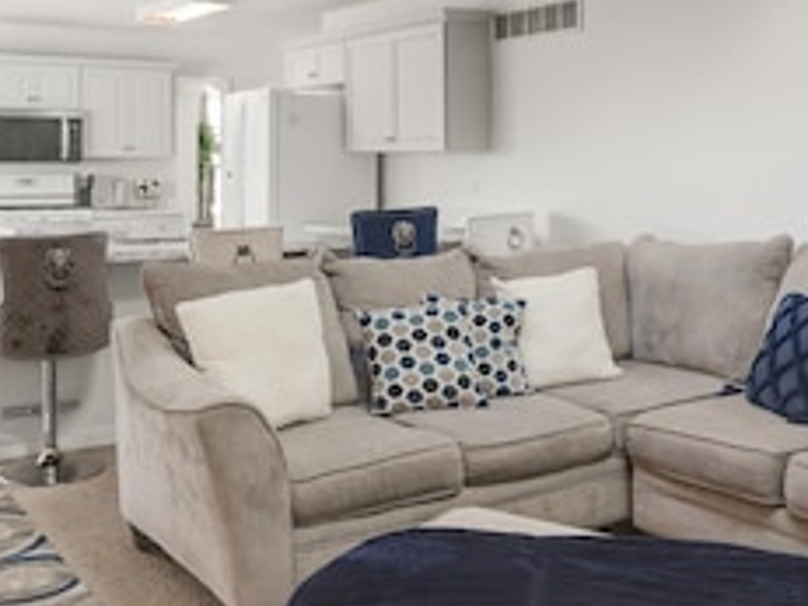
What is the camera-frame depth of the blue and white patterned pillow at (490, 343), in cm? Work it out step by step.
Edge pixels: (489, 296), (489, 403)
Physical size parallel to the image plane ≈ 37.0 cm
Size in the image = 403 − 296 = 107 px
Focal length ≈ 1090 px
Distance = focal length × physical size ÷ size in the image = 1090 × 37.0 ÷ 107 = 376.9 cm
